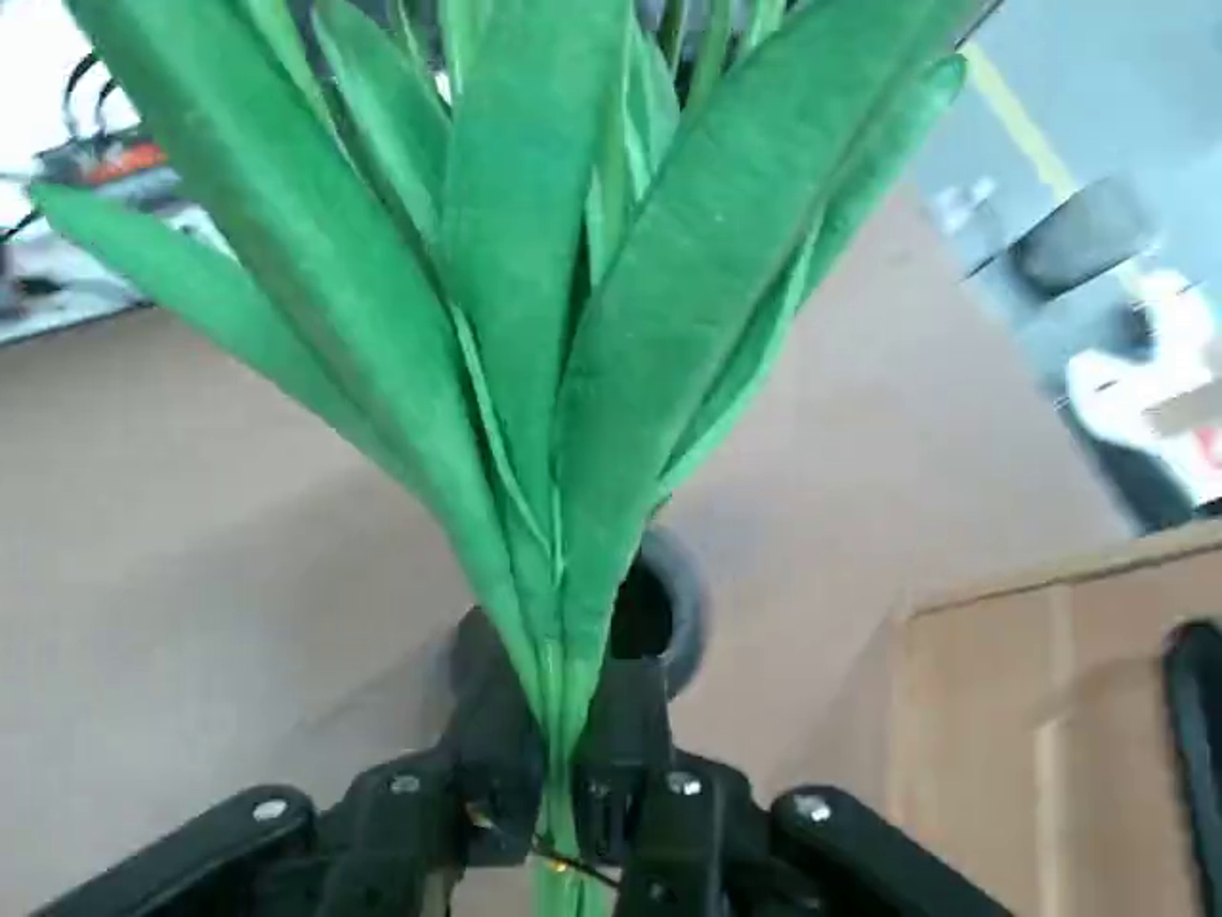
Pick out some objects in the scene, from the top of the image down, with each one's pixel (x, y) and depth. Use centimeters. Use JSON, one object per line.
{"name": "black plastic object", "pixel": [1104, 226], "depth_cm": 208.9}
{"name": "black plastic object", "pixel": [661, 606], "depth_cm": 35.7}
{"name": "cardboard box", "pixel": [1018, 725], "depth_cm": 49.1}

